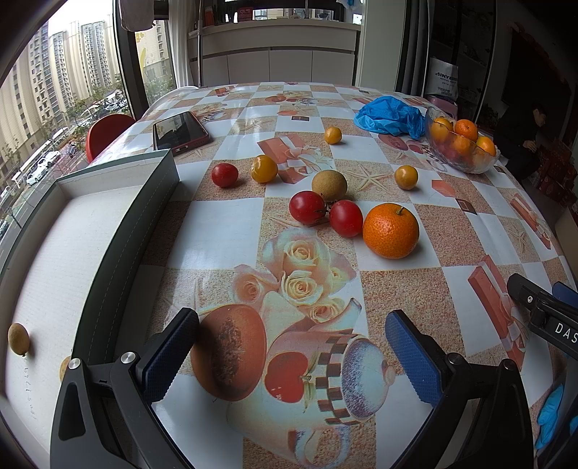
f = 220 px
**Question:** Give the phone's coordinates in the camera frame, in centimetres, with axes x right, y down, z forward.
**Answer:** [-15.7, -16.3, 26.0]

